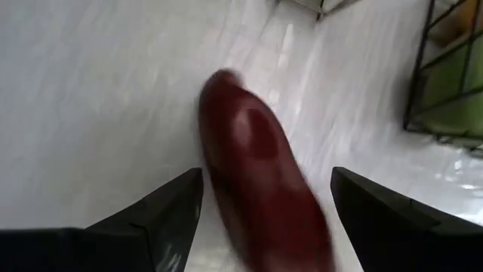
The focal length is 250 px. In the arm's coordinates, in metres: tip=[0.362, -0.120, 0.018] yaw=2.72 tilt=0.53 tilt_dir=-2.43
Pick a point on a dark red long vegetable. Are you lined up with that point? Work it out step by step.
Dark red long vegetable: at (253, 162)
Spot straight below the gripper: (265, 178)
Offset right in the image ≈ -0.005 m
Offset up in the image ≈ 0.008 m
Image right, in the arm's axes = (cos(yaw), sin(yaw)) = (cos(2.72), sin(2.72)) = (-0.912, 0.409)
Image up, in the arm's axes = (-sin(yaw), cos(yaw)) = (-0.409, -0.912)
Move = offset right × image right + offset up × image up = -0.005 × (-0.912, 0.409) + 0.008 × (-0.409, -0.912) = (0.001, -0.009) m
New position = tip + move = (0.362, -0.120) + (0.001, -0.009) = (0.363, -0.129) m
Distance to move = √(0.001² + (-0.009)²) = 0.009 m
Lined up (within 0.02 m)? 0.009 < 0.02, so yes
